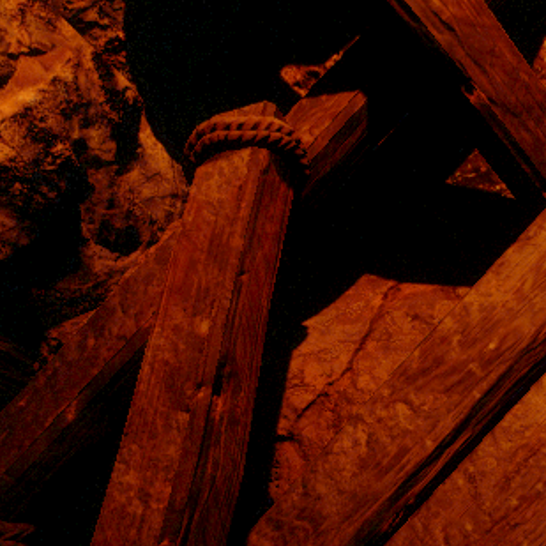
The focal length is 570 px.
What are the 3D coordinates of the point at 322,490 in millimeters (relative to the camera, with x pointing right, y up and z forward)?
(109, -486, 1204)

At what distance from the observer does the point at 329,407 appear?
1.58 meters

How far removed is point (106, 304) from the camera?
1.62 m

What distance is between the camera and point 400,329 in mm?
1686

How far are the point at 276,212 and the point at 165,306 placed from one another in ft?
1.10

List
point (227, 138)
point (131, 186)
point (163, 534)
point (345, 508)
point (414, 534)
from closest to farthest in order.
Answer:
point (163, 534) → point (414, 534) → point (345, 508) → point (227, 138) → point (131, 186)

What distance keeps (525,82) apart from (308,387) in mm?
986

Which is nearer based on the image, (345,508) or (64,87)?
(345,508)

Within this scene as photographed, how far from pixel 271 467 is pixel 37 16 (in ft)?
4.25

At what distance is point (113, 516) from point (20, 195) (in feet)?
2.94

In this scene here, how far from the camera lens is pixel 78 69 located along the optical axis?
5.72 ft

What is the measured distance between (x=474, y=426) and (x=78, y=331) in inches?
42.3

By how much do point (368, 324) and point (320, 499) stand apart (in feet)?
2.22

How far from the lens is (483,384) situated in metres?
1.13

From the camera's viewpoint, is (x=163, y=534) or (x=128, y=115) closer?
(x=163, y=534)

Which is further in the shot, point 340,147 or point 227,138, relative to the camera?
point 340,147

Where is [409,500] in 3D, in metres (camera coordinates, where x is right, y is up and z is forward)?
(0.29, -0.49, 1.12)

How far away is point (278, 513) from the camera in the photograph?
124 centimetres

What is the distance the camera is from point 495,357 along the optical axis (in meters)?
1.14

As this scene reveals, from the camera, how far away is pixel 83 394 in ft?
4.98

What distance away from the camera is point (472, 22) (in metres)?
1.36

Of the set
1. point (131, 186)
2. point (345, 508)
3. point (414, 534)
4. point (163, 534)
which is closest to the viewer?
point (163, 534)

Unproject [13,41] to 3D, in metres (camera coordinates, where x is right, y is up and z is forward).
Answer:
(-0.58, 0.52, 1.59)
